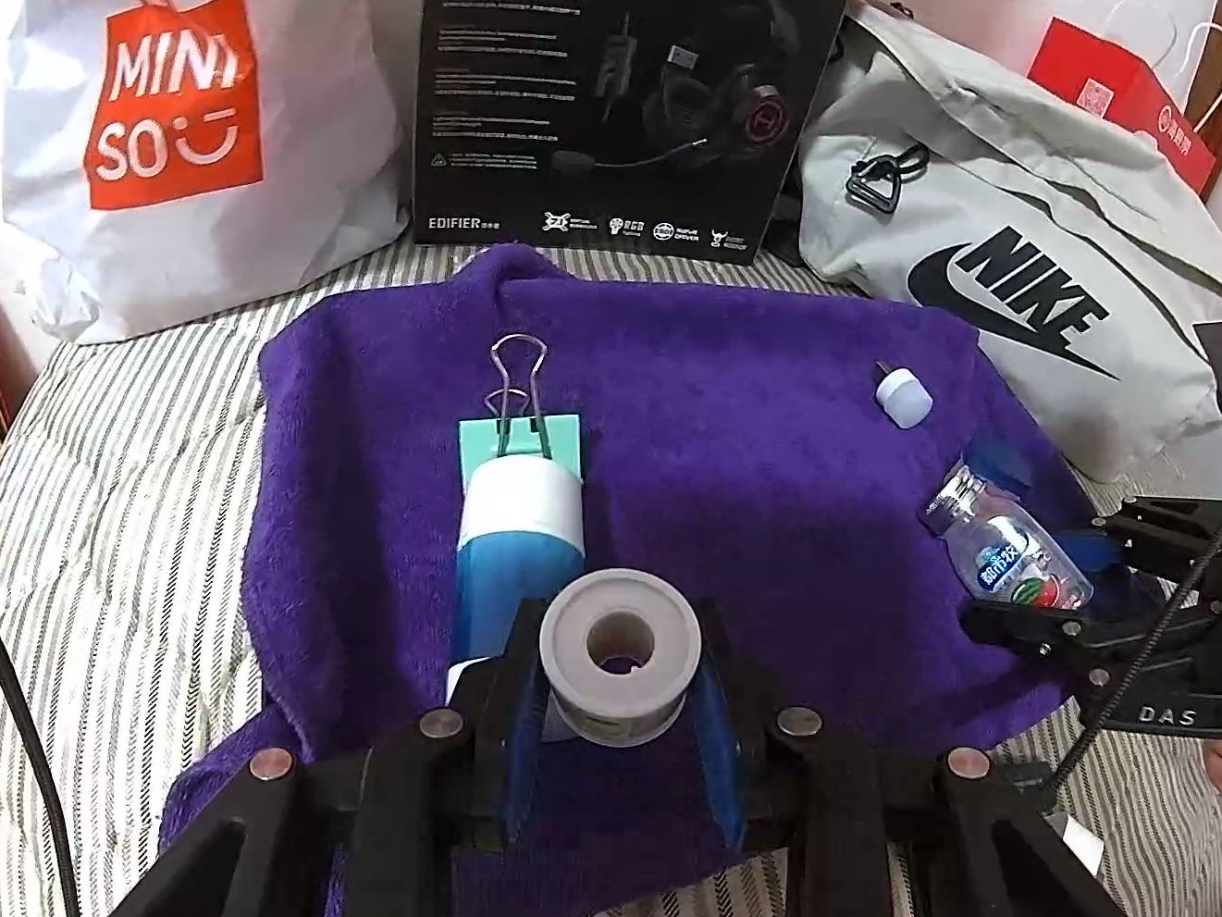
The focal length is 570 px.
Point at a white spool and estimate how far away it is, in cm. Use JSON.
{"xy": [620, 693], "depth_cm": 9.2}
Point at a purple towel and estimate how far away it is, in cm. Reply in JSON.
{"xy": [718, 345], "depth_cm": 25.1}
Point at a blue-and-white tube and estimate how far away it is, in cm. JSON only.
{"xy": [520, 530], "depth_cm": 14.7}
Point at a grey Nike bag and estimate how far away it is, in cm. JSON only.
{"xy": [1023, 262], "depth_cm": 24.5}
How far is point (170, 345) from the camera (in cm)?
21.6
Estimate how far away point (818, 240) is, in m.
0.327
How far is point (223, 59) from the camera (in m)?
0.122
